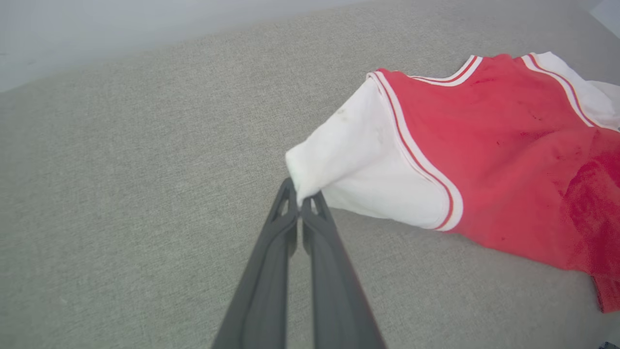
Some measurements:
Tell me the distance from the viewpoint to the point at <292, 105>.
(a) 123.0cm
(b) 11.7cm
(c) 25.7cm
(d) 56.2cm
(c) 25.7cm

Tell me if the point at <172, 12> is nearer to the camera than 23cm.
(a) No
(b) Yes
(a) No

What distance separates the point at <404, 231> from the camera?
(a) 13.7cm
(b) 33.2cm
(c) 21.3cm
(c) 21.3cm

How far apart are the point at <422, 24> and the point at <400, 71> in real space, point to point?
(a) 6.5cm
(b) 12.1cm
(b) 12.1cm

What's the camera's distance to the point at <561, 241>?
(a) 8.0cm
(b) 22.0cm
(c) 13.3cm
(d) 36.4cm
(b) 22.0cm

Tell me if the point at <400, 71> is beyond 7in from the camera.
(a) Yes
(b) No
(a) Yes

